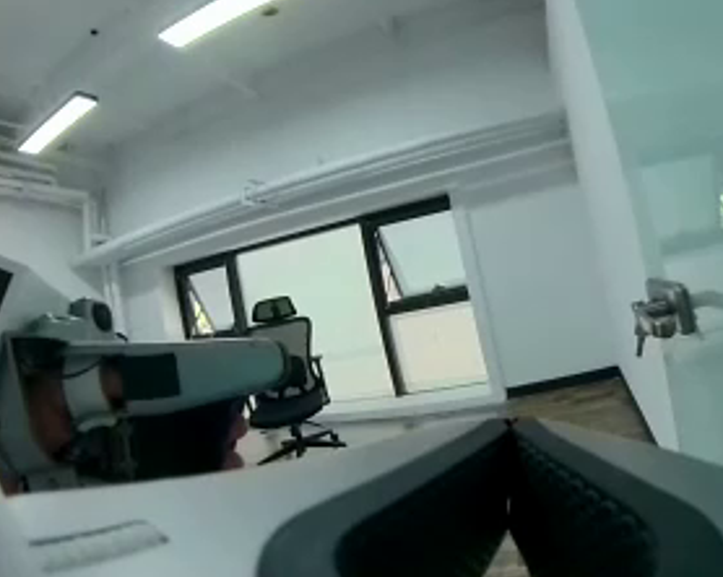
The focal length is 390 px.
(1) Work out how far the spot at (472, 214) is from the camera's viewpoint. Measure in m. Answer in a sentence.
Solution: Its depth is about 2.77 metres.
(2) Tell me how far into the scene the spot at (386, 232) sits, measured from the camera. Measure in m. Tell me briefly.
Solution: About 3.35 metres.
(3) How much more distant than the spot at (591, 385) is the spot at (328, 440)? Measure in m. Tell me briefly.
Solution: Looks like 0.42 metres.
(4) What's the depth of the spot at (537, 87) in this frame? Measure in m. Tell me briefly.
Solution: Maybe 2.37 metres.
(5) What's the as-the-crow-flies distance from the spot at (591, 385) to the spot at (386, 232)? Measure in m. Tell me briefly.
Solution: roughly 2.05 metres
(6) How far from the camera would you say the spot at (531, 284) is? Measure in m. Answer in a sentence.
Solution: I'd say 2.64 metres.
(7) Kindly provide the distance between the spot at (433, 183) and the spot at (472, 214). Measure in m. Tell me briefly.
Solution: Approximately 0.38 metres.
